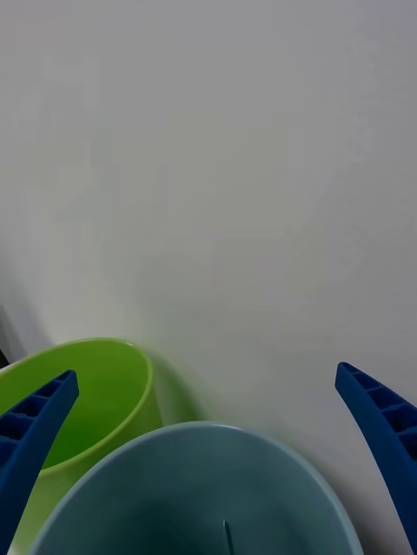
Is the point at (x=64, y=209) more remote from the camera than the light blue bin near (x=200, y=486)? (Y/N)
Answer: Y
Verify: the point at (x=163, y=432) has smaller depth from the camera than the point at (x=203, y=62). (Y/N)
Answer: N
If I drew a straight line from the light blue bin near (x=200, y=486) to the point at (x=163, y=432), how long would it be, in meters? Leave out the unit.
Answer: 0.054
